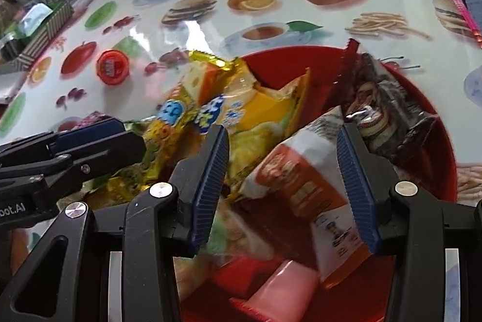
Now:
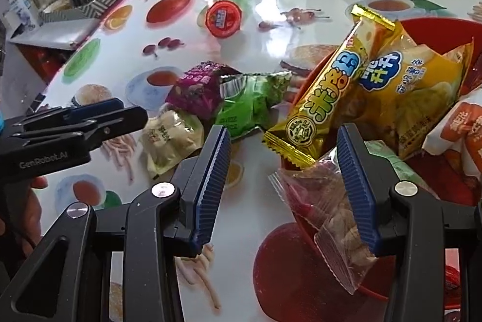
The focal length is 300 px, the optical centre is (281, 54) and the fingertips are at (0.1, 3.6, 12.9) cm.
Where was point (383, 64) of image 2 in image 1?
[209, 108]
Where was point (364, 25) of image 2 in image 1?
[194, 70]
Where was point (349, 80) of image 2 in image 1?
[172, 128]
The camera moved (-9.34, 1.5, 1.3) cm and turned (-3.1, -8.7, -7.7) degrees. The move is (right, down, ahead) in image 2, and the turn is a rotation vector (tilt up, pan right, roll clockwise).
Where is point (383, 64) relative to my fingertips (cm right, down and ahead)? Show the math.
Match in image 1: (209, 108)
Lens distortion: small
With the camera's turn undone = (209, 108) rotated by (3.1, 8.7, 7.7) degrees = (251, 83)
Disparity in x = 251 − 383 = -132 px
Pixels from centre = 251 − 281 = -30 px
Depth = (focal length × move right − pixels from centre × move ahead) ÷ disparity = (300 × (-9.34) − (-30) × 1.3) ÷ (-132) = (-2802 − (-39)) ÷ (-132) = -2763 ÷ (-132) = 20.9 cm
Right of the camera ≈ 7.4 cm
Down from the camera ≈ 0.7 cm
From the fingertips = (right, down, depth) − fingertips = (7.4, 0.7, 20.9) − (0.1, 3.6, 12.9) = (7.3, -2.9, 8.0) cm
Between the fingers? no
